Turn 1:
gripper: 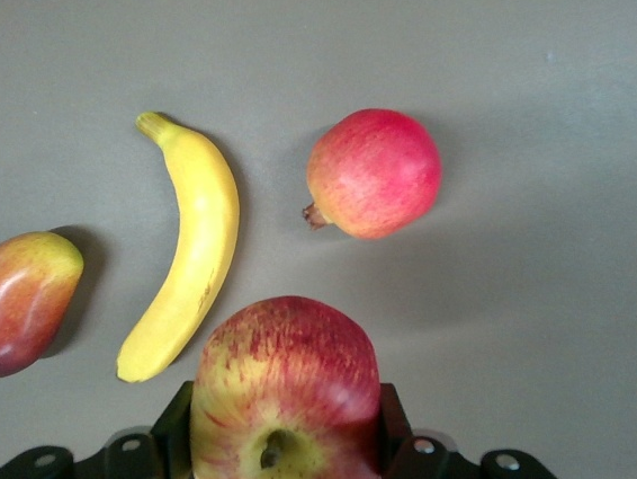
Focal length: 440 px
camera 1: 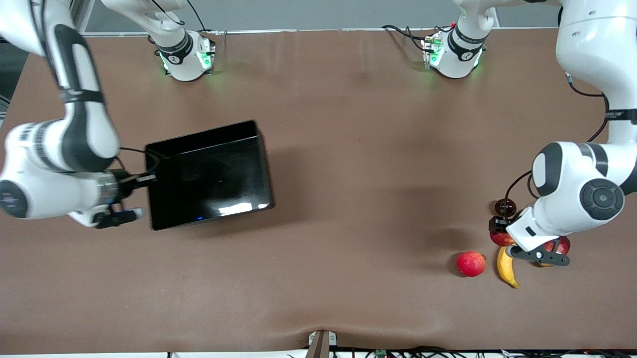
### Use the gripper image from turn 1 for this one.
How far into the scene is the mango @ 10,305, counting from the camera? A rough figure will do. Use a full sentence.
The distance from the camera to the mango @ 10,305 is 11 in.

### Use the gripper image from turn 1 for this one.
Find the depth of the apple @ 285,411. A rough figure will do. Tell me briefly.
The apple @ 285,411 appears at a camera distance of 5 in.

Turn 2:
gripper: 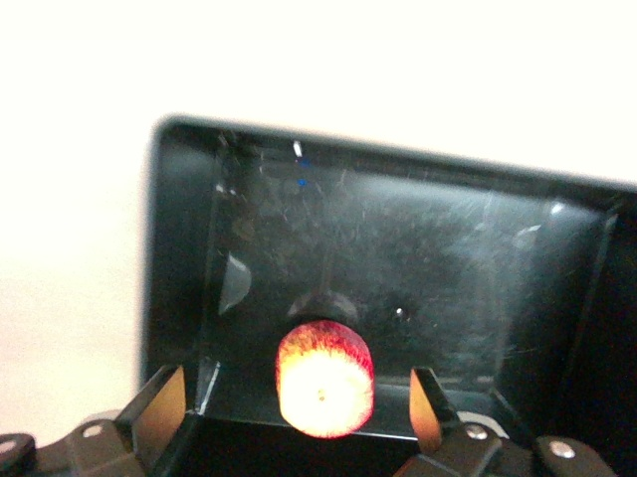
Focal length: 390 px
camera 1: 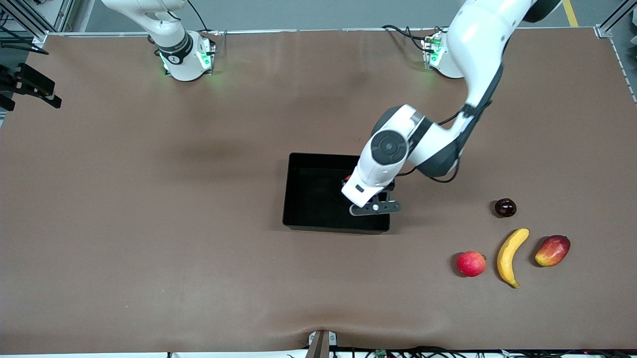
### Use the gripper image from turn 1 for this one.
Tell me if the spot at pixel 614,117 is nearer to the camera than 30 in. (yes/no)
Yes.

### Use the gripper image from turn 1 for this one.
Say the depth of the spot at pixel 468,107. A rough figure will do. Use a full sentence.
The spot at pixel 468,107 is at a depth of 11 in.

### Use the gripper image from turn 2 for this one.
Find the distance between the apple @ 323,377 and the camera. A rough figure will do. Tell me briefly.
The apple @ 323,377 sits 9 in from the camera.

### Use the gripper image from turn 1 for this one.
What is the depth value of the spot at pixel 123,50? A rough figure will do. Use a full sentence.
Measured from the camera, the spot at pixel 123,50 is 12 in away.

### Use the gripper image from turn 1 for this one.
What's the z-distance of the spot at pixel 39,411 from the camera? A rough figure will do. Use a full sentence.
The spot at pixel 39,411 is at a depth of 14 in.

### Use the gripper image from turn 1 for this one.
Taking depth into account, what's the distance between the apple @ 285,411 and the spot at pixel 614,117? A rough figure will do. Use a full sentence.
Going straight from the apple @ 285,411 to the spot at pixel 614,117 covers 11 in.

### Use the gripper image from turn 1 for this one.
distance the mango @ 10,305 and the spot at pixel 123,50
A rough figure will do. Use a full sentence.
The segment joining the mango @ 10,305 and the spot at pixel 123,50 has a length of 7 in.

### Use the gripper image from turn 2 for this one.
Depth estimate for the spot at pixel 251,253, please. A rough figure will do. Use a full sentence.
The distance between the camera and the spot at pixel 251,253 comes out to 11 in.

